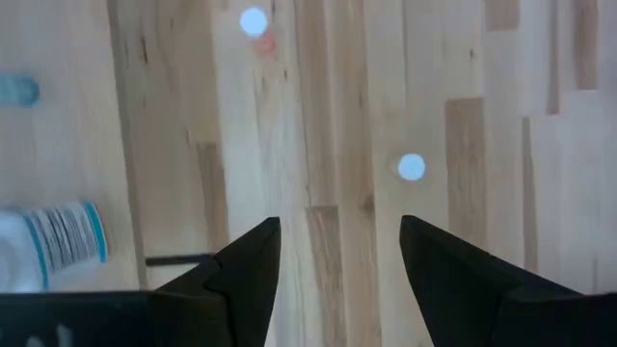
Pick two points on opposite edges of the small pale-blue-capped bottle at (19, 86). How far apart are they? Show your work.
Real size ≈ 2.2 cm
Edges: (19, 73), (19, 107)
Size in pixels = 107 - 73 = 34 px
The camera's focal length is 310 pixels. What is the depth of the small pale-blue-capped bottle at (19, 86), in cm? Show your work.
Distance from the camera = focal length · real size / size in pixels = 310 · 2.2 / 34 = 20.1 cm
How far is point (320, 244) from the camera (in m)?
0.375
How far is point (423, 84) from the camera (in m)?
0.361
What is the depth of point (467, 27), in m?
0.356
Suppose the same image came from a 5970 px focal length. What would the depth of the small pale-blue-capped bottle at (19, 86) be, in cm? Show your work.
Distance from the camera = focal length · real size / size in pixels = 5970 · 2.2 / 34 = 386.3 cm
